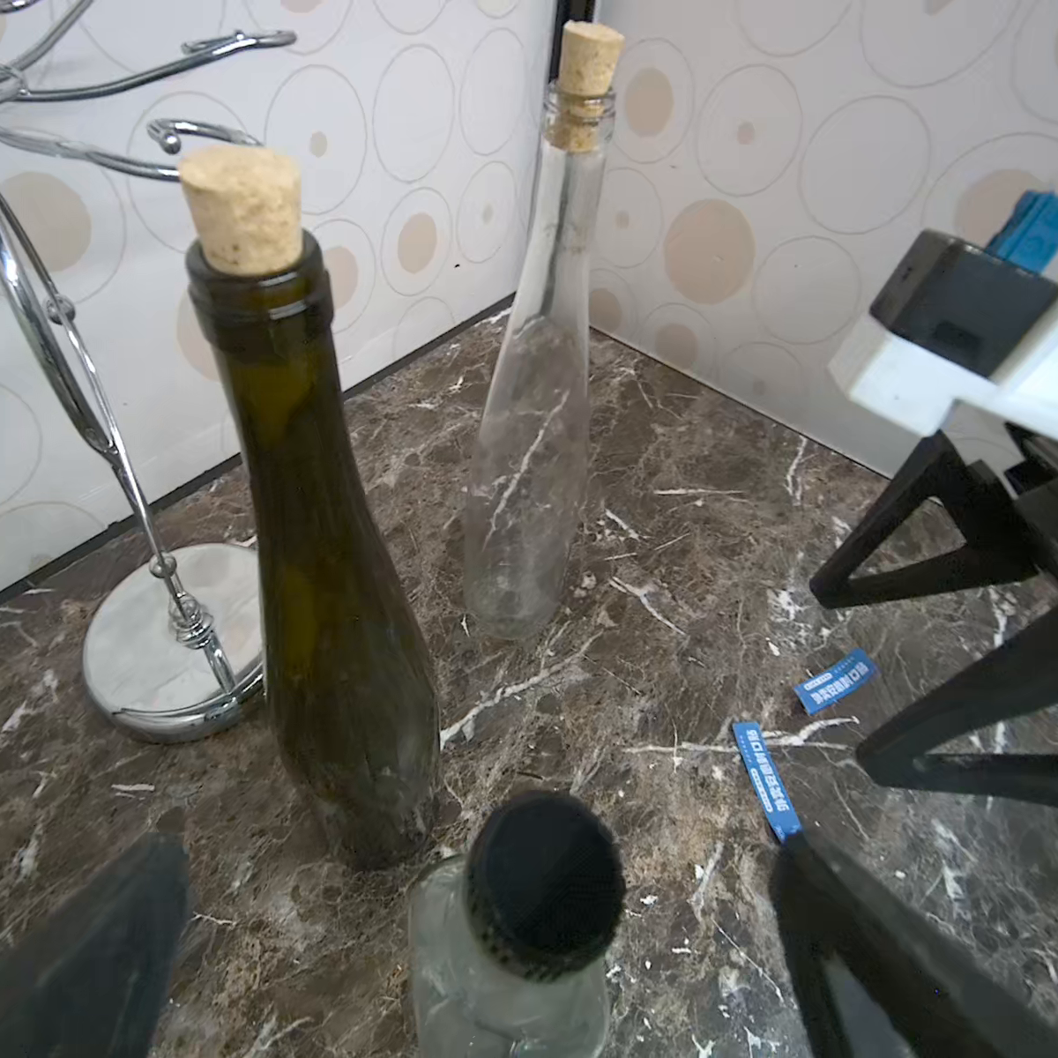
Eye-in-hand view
Q: Estimate the cork located at 241,185's real width, not how big it looks in the image. Reply in plain English.
A: Measured across, the cork located at 241,185 comes to 2.0 centimeters.
Q: Is the cork located at 241,185 nearer the camera than the corked green bottle, or is it the reverse? Reply in plain English.
A: Looking at the cork located at 241,185 and the corked green bottle, what sits nearer the lens is the cork.
